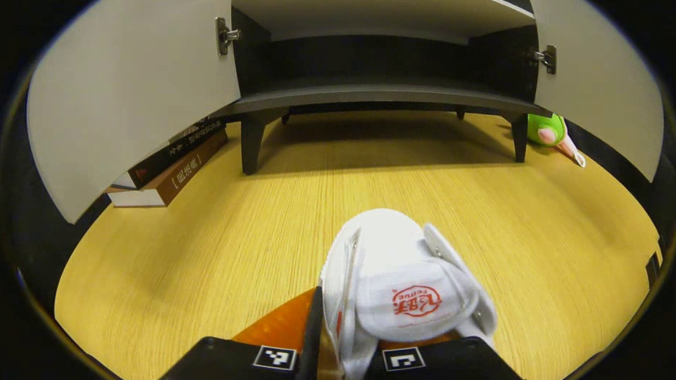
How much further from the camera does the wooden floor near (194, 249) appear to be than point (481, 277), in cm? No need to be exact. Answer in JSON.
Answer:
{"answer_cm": 6}
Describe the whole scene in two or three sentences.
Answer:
A dark cabinet on short legs stands on a pale wood-grain surface with its two light-coloured doors wide open and nothing visible inside. Thick books are stacked on the left, and a green and pink object lies on the right. In the foreground, a white item with a red logo sits between gripper fingers that carry black-and-white square markers.
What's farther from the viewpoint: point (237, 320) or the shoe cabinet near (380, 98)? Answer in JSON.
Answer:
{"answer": "shoe cabinet near (380, 98)"}
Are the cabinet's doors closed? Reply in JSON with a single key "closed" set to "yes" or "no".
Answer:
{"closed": "no"}
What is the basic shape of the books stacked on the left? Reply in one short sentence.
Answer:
They are rectangular.
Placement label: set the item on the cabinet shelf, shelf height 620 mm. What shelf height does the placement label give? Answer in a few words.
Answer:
620 mm
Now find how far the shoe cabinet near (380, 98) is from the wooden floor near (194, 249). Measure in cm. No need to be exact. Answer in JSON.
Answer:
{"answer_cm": 28}
